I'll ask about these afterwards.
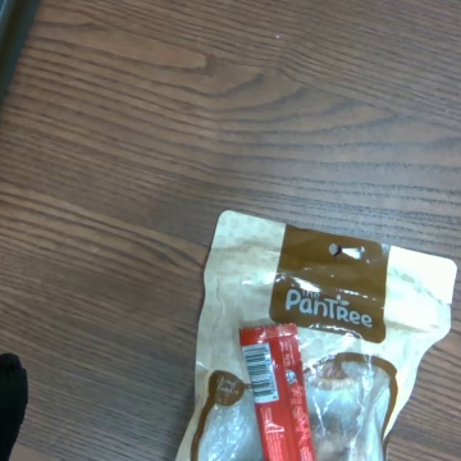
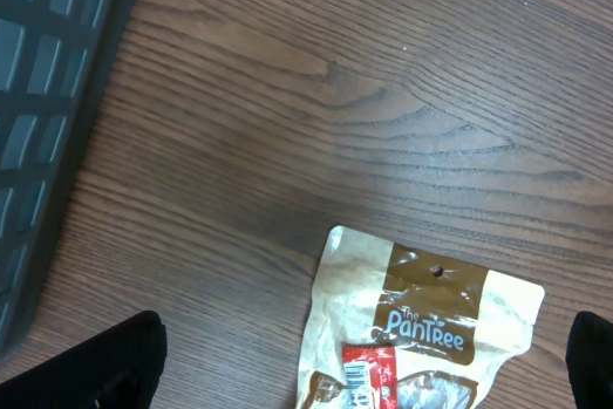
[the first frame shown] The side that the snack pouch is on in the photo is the right.
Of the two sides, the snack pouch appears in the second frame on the right.
